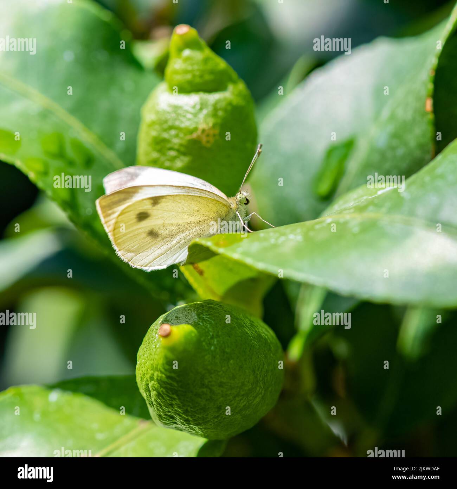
the butterfly at column 165, row 213 tip-to-tip length ... 3.1 centimeters
greater camera distance (the green lemon at column 198, row 116, the second green lemon at column 210, row 369) ... the green lemon
width (the green lemon at column 198, row 116) ... 2.4 centimeters
